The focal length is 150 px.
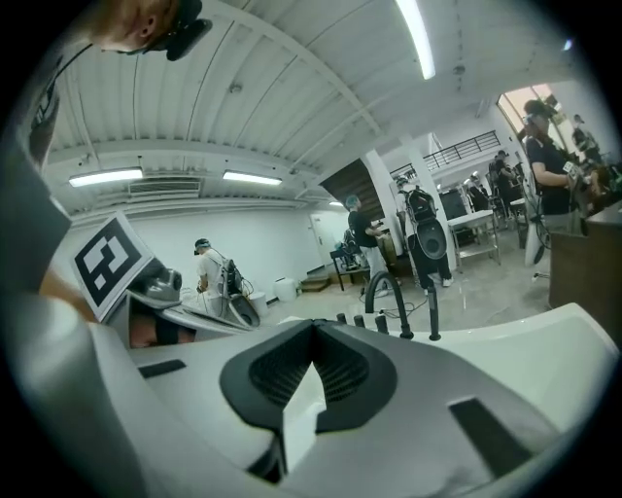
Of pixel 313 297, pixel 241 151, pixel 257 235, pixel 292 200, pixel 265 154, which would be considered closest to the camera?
pixel 241 151

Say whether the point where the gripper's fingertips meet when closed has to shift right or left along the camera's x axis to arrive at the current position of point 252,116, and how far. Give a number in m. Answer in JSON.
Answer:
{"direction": "left", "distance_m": 0.780}

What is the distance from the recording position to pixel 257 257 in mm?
3429

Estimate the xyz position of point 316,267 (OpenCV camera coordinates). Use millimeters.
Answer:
(116, 772, 4758)

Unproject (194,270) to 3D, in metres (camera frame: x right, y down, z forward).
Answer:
(-2.349, 0.523, 2.408)

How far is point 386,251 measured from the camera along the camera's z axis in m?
2.75

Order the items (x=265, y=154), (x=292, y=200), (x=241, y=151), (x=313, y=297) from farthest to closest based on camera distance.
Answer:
(x=292, y=200) → (x=313, y=297) → (x=265, y=154) → (x=241, y=151)

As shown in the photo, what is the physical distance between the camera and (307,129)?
200.0 centimetres

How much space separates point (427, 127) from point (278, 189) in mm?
3990

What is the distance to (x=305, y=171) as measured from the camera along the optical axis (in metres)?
2.94

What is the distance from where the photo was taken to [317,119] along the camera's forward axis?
181.0 centimetres

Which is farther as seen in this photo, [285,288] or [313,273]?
[313,273]

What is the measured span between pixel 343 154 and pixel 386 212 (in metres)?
1.52

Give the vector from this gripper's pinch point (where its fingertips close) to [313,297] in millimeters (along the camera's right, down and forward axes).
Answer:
(20, 1098, 2971)

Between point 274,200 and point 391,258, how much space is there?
3084 millimetres

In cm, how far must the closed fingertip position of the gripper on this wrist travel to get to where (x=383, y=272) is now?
39.4

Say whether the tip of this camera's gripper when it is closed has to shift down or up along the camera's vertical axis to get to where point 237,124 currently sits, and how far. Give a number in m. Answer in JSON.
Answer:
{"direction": "up", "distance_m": 1.657}

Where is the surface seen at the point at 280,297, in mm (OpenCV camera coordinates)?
(-770, 1247, 3293)

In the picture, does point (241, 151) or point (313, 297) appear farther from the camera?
point (313, 297)

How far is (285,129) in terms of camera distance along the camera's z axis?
187.0 cm

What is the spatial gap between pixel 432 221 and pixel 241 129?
273.0cm

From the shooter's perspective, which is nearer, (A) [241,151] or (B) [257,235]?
(A) [241,151]

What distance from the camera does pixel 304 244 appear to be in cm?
463.5

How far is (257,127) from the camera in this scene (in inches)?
65.50

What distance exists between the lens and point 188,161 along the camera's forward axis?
168.7 cm

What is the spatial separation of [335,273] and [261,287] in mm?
1822

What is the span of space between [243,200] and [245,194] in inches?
18.59
